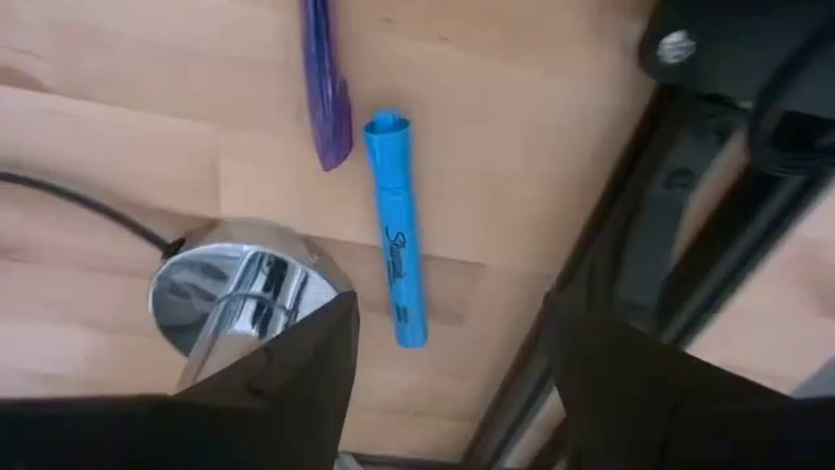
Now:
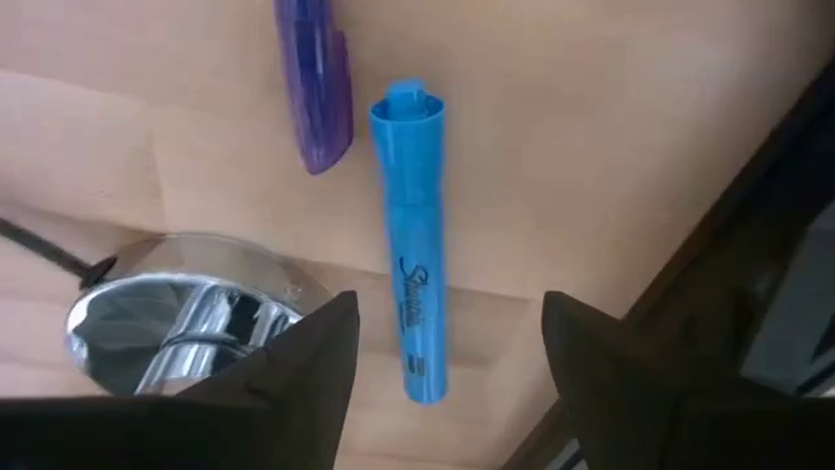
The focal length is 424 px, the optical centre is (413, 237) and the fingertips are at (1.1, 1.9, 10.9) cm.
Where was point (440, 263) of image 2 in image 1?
[415, 234]
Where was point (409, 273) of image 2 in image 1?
[392, 238]
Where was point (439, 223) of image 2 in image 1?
[412, 204]
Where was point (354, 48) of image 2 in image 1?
[353, 89]
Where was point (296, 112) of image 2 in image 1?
[315, 130]
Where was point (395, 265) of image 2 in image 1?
[383, 234]
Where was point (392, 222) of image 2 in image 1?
[379, 203]
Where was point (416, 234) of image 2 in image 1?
[396, 210]
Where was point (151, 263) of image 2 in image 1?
[211, 239]
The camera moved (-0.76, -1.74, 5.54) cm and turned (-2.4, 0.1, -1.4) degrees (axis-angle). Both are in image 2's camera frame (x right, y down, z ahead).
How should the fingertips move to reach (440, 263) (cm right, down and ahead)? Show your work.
Same point in image 1: (415, 234)
Lens distortion: small
Without the rotation = (415, 234) rotated by (2.4, -0.1, 1.4) degrees = (415, 216)
Parallax in y = 216 − 263 = -47 px
Pixels from centre = 216 − 237 = -21 px
Depth = (focal length × move down − pixels from centre × move ahead) ÷ parallax = (424 × (-1.74) − (-21) × 5.54) ÷ (-47) = (-737.76 − (-116.34)) ÷ (-47) = -621.42 ÷ (-47) = 13.2 cm
Right of the camera = (x − centre x) × depth ÷ focal length = (440 − 413) × 13.2 ÷ 424 = 0.8 cm
Down from the camera = (y − centre y) × depth ÷ focal length = (263 − 237) × 13.2 ÷ 424 = 0.8 cm
From the fingertips = (right, down, depth) − fingertips = (0.8, 0.8, 13.2) − (1.1, 1.9, 10.9) = (-0.3, -1.1, 2.3) cm
Is that point where the fingertips would close? no
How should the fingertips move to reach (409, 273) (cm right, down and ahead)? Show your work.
Same point in image 1: (392, 238)
Lens distortion: small
Without the rotation = (392, 238) rotated by (2.4, -0.1, 1.4) degrees = (391, 220)
Parallax in y = 220 − 273 = -53 px
Pixels from centre = 220 − 237 = -17 px
Depth = (focal length × move down − pixels from centre × move ahead) ÷ parallax = (424 × (-1.74) − (-17) × 5.54) ÷ (-53) = (-737.76 − (-94.18)) ÷ (-53) = -643.58 ÷ (-53) = 12.1 cm
Right of the camera = (x − centre x) × depth ÷ focal length = (409 − 413) × 12.1 ÷ 424 = -0.1 cm
Down from the camera = (y − centre y) × depth ÷ focal length = (273 − 237) × 12.1 ÷ 424 = 1.0 cm
From the fingertips = (right, down, depth) − fingertips = (-0.1, 1.0, 12.1) − (1.1, 1.9, 10.9) = (-1.2, -0.9, 1.2) cm
Is that point where the fingertips would close? maybe
